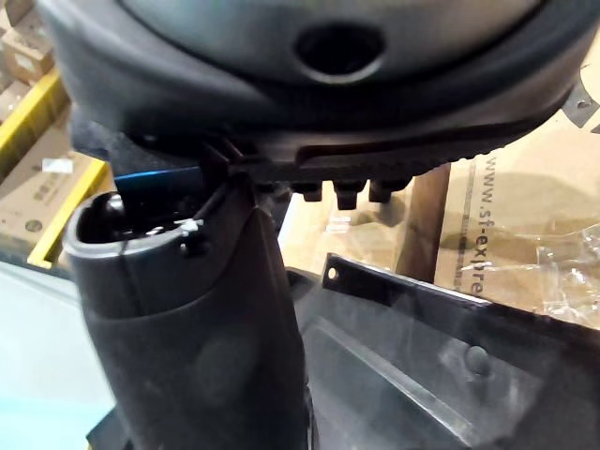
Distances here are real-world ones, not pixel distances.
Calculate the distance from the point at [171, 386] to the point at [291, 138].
0.060 meters
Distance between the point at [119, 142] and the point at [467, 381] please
0.107 meters
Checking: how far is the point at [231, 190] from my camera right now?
0.064 meters
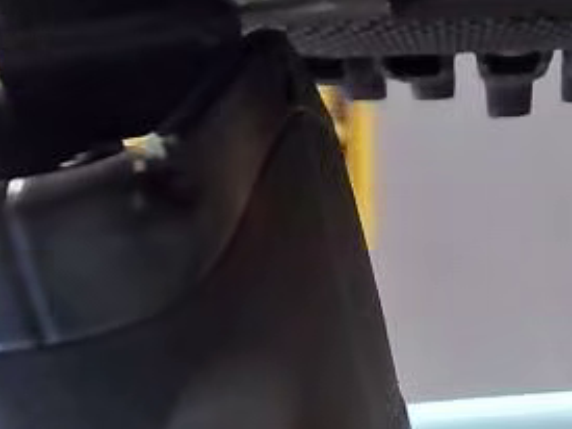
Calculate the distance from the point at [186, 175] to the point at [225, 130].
0.007 meters
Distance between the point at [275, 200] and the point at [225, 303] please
0.012 meters
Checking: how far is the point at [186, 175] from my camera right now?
0.061 meters
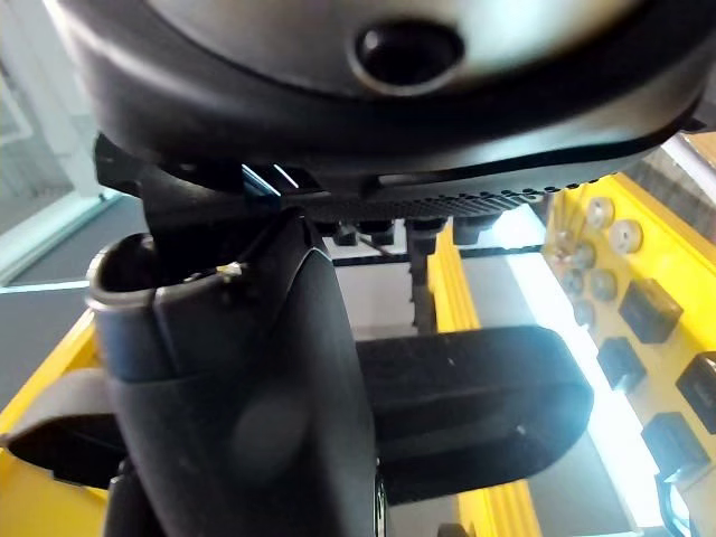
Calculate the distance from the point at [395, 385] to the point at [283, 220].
0.065 meters
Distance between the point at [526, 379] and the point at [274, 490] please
0.077 meters
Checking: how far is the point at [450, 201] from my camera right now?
0.094 meters
